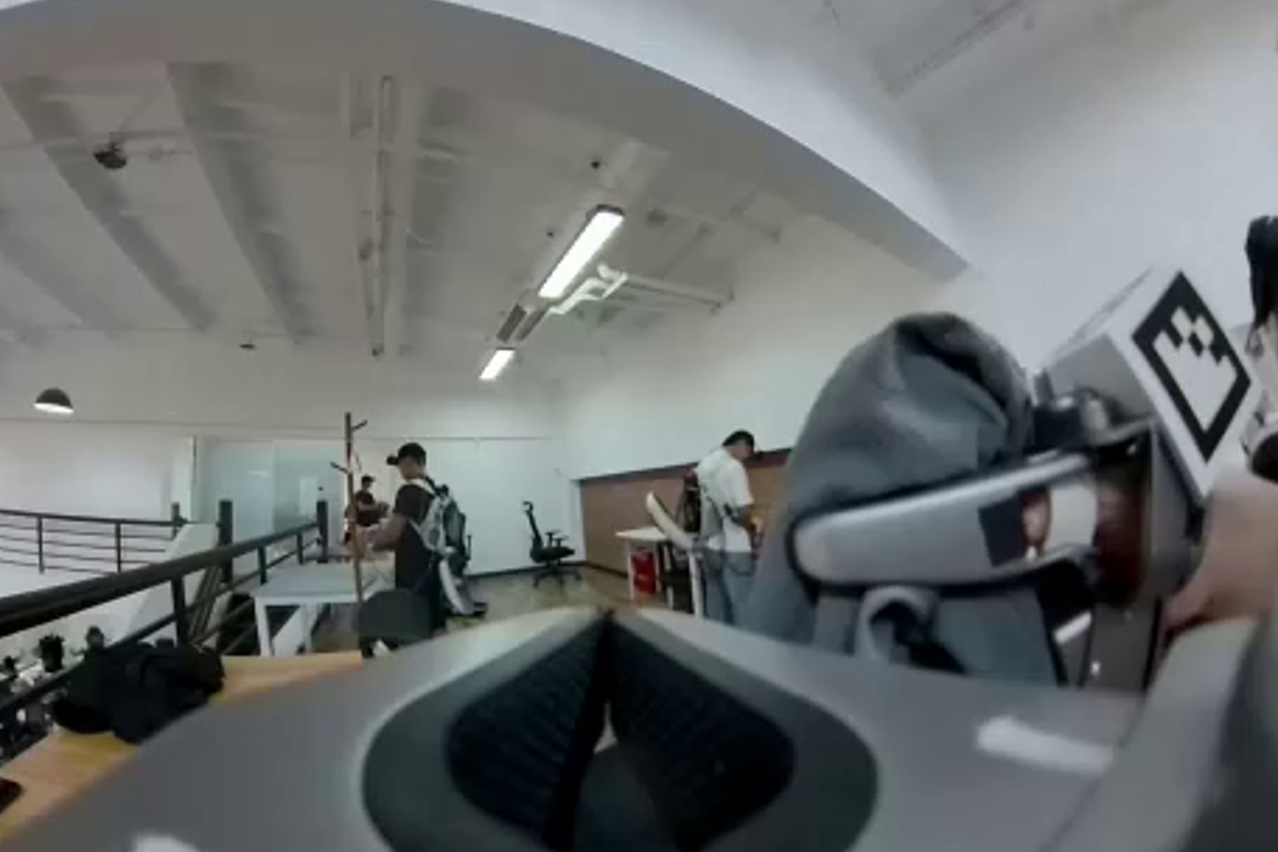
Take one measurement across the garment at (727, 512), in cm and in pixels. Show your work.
Physical span ≈ 65.7 cm
Opposite edges: (720, 449), (732, 552)
Apparent span = sqrt((732 - 720)^2 + (552 - 449)^2) = 104 px
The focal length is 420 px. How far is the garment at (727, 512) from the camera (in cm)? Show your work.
Depth = focal length * physical span / apparent span = 420 * 65.7 / 104 = 265.3 cm
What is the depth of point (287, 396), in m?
5.504
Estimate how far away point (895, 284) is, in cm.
230.5
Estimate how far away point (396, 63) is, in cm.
74.4
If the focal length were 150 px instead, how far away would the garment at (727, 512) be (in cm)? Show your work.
Depth = focal length * physical span / apparent span = 150 * 65.7 / 104 = 94.8 cm
